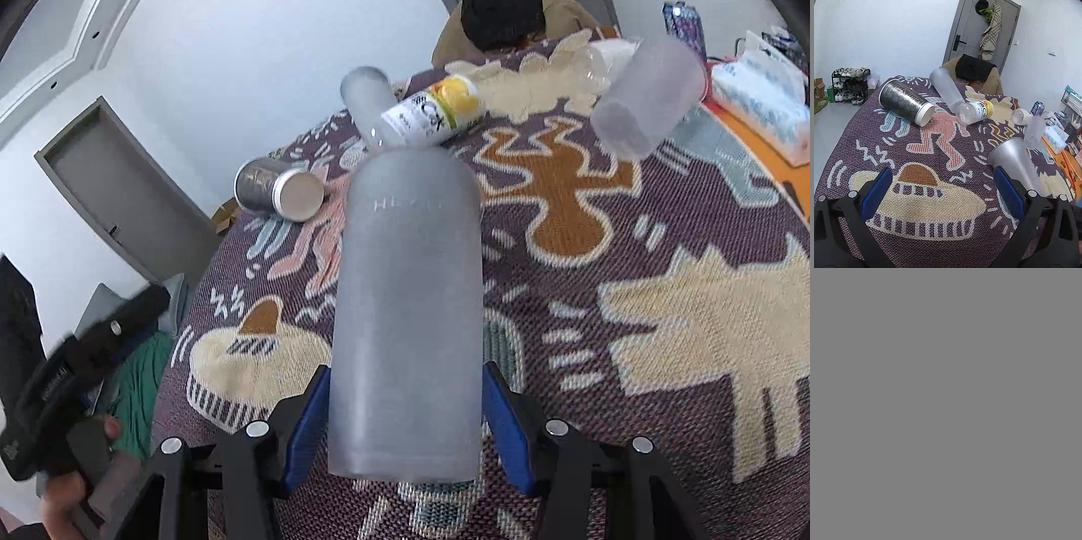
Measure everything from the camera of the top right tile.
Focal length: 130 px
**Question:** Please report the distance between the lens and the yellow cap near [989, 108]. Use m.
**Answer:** 0.38 m

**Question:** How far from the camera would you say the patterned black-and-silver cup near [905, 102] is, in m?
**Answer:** 0.28 m

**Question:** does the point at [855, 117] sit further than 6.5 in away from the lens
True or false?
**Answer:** true

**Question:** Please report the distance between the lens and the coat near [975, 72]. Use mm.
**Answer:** 939 mm

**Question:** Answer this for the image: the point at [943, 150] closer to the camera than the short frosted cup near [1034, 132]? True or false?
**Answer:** true

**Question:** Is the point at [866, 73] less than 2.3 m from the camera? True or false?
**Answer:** true

